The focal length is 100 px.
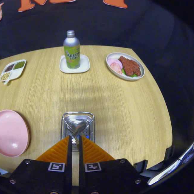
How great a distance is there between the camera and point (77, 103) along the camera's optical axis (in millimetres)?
322

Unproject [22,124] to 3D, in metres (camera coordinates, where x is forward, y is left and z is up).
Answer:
(0.243, 0.243, -0.106)

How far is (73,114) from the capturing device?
29.4 cm

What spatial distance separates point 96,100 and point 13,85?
1.273ft

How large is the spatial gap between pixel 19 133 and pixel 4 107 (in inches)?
6.38

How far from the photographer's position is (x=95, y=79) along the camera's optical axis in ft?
1.268

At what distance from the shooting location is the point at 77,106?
318mm

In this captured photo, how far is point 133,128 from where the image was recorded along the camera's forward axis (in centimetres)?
30.3

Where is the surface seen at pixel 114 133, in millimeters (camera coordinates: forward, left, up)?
(286, -61, -131)

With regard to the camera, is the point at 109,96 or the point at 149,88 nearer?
the point at 109,96

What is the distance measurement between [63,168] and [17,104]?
366 mm

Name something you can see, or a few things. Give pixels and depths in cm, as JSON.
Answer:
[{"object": "holder", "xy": [78, 117], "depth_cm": 28.8}, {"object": "plate", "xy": [9, 133], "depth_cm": 21.8}]

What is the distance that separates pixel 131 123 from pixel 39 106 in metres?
0.326

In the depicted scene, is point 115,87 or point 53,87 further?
point 115,87

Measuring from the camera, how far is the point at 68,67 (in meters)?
0.398

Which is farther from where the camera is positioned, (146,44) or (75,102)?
(146,44)

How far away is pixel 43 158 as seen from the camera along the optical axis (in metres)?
0.068

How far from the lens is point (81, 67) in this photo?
1.354 feet
